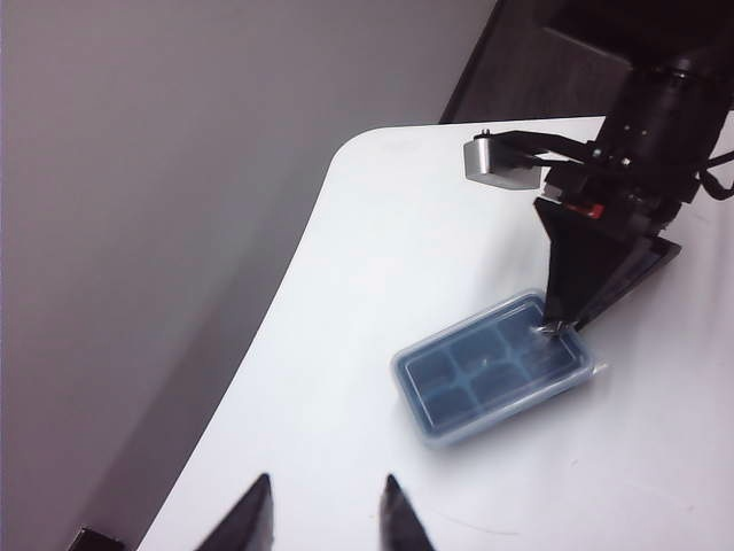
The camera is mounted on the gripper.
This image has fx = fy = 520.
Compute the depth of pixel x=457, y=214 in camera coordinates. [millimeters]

477mm.

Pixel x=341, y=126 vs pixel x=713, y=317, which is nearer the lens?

Pixel x=713, y=317.

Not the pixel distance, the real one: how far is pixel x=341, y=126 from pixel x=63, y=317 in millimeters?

674mm.

